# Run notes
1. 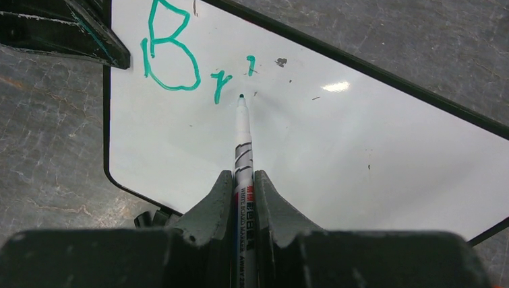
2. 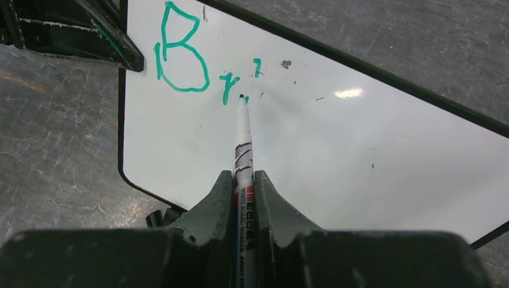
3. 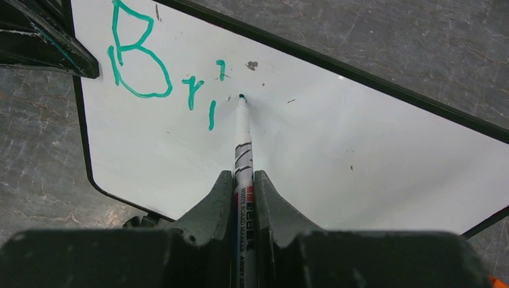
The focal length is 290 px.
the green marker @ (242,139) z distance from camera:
151 millimetres
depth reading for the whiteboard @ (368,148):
180 millimetres
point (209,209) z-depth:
92 millimetres
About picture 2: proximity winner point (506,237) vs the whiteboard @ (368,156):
the whiteboard @ (368,156)
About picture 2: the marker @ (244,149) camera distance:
147 millimetres
